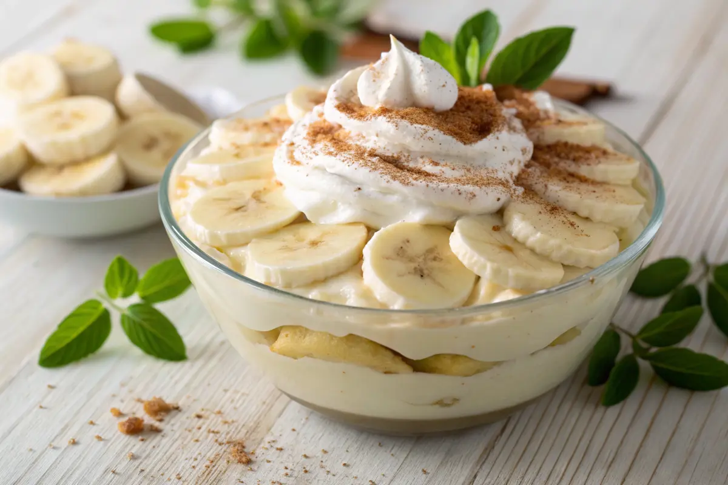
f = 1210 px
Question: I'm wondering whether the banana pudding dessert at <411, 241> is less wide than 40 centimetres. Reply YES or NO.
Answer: YES.

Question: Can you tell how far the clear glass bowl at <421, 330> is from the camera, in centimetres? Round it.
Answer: It's 38 centimetres away.

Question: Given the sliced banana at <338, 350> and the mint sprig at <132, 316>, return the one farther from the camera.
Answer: The mint sprig, by depth.

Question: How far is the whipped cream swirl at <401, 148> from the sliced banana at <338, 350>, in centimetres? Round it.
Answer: Somewhere around 8 centimetres.

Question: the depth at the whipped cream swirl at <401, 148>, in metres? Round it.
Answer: Around 0.43 metres.

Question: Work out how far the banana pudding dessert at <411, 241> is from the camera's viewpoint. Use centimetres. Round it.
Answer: About 40 centimetres from the camera.

